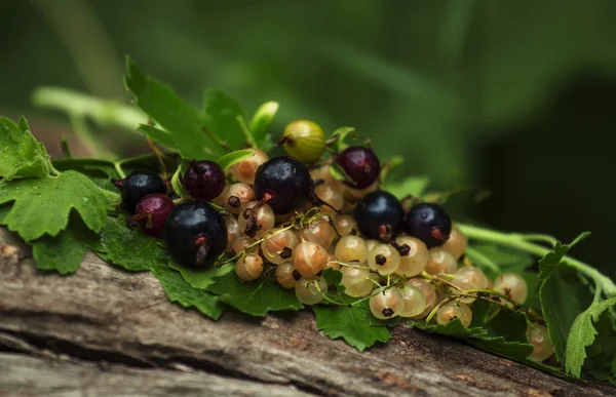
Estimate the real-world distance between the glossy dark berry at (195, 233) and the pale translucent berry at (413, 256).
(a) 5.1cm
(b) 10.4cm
(a) 5.1cm
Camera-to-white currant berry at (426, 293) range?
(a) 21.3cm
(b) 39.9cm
(a) 21.3cm
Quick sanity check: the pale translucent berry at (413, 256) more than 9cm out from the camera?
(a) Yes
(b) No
(a) Yes
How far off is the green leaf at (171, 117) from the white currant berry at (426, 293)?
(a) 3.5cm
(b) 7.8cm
(b) 7.8cm
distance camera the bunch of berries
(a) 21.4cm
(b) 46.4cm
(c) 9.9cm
(a) 21.4cm
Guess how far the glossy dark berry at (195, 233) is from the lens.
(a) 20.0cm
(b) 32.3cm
(a) 20.0cm
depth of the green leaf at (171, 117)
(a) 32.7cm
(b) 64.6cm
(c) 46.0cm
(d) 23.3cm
(d) 23.3cm
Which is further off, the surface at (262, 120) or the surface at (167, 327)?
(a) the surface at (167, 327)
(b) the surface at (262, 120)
(b) the surface at (262, 120)
